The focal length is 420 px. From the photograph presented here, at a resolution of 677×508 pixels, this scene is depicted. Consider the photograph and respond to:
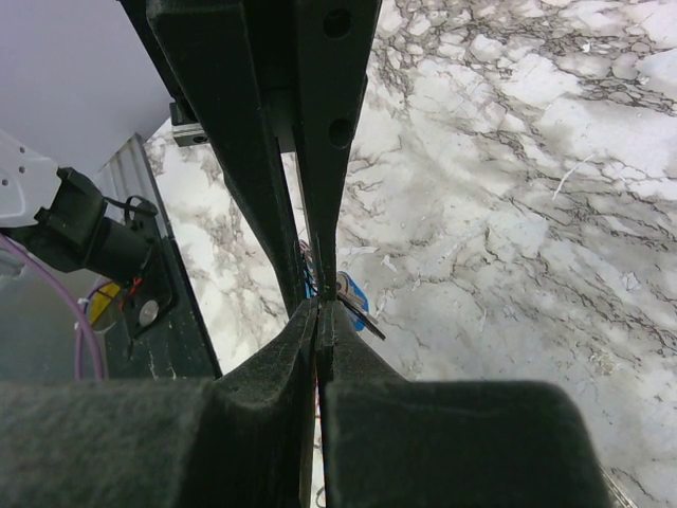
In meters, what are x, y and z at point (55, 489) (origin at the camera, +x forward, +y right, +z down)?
(0.029, -0.020, 0.017)

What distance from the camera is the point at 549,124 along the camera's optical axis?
30.4 centimetres

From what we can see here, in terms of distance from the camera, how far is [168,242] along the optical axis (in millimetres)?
501

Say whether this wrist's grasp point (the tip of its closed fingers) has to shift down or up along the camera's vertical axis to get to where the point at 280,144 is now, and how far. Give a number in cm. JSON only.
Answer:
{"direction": "up", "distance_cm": 5.4}

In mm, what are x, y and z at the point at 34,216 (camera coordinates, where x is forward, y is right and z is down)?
(372, -277, -36)

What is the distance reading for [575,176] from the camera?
27.8cm

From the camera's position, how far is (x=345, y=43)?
0.345 ft

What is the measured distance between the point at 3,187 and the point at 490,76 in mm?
421

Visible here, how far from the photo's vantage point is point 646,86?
0.913 feet

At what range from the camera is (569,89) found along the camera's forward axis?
0.308 metres

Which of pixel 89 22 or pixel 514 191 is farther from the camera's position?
pixel 89 22

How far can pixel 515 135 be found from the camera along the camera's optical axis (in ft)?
1.034

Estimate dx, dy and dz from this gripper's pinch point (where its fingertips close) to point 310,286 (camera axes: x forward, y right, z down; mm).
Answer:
(14, -5, -6)

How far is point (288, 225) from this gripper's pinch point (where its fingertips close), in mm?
31

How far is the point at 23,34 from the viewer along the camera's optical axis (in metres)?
0.544

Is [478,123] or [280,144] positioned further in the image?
[478,123]

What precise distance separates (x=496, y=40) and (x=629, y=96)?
5.17 inches

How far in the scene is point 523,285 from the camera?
0.873 ft

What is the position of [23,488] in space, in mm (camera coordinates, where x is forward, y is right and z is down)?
(29, -22, 16)

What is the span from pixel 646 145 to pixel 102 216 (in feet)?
1.599

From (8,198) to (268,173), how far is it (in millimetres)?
343

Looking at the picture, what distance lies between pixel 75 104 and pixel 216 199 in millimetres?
332

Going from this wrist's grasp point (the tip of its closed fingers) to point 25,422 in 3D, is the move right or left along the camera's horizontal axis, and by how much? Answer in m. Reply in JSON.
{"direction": "left", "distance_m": 0.018}

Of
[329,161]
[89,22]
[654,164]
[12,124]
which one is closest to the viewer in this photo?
[329,161]

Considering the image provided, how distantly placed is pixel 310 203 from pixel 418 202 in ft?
0.692

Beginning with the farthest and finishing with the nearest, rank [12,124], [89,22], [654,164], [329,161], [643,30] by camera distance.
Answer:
[12,124]
[89,22]
[643,30]
[654,164]
[329,161]

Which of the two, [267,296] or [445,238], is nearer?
[445,238]
